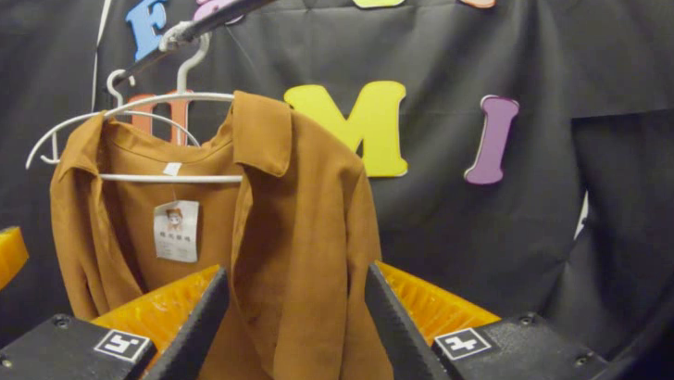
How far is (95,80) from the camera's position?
0.83m

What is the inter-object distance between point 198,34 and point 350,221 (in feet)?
0.89

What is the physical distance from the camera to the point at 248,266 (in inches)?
12.39

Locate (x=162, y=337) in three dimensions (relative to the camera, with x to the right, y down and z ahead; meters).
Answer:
(-0.058, 0.063, 0.080)

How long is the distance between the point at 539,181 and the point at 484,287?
42.9 centimetres

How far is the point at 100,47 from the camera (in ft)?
2.64

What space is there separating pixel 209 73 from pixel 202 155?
665 mm

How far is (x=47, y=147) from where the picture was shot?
0.64 metres

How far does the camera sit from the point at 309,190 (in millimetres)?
296

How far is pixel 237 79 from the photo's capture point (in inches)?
31.80

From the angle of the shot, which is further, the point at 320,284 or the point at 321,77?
the point at 321,77

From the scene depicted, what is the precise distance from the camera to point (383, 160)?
2.659 ft

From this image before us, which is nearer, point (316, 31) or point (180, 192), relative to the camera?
point (180, 192)

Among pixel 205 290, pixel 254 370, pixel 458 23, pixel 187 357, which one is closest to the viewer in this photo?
pixel 187 357

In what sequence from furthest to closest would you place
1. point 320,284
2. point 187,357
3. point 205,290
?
1. point 320,284
2. point 205,290
3. point 187,357

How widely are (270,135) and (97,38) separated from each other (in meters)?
1.22

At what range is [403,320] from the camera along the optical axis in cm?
10.4

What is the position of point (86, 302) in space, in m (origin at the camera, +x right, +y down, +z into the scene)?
(-0.328, 0.196, 0.270)

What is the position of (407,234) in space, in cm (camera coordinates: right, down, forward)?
(21.2, 15.1, 86.0)

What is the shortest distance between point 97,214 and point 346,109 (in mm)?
691

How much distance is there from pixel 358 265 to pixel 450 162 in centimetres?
59.9

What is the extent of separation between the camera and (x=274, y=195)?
29.8cm
